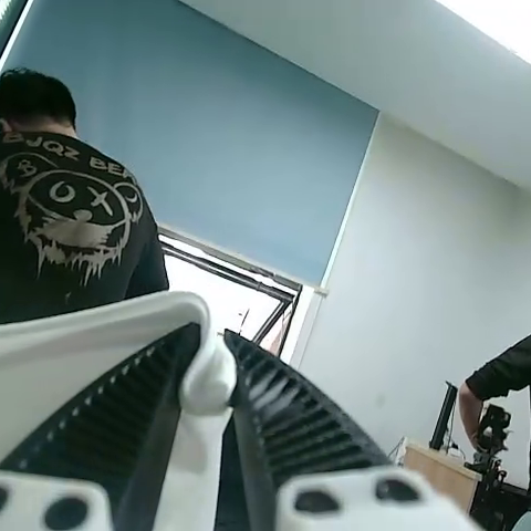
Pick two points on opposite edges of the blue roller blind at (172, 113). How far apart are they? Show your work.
True size ≈ 140.9 cm
Edge pixels: (21, 30), (345, 208)
Apparent size = √((345 − 21)² + (208 − 30)²) = 370 px
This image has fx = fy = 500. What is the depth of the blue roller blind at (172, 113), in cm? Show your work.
Distance = focal length × true size / apparent size = 500 × 140.9 / 370 = 190.4 cm
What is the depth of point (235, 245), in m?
1.97
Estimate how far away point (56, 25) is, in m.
1.84
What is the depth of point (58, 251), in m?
0.92
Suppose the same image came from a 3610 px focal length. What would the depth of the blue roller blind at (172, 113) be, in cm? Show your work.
Distance = focal length × true size / apparent size = 3610 × 140.9 / 370 = 1374.7 cm
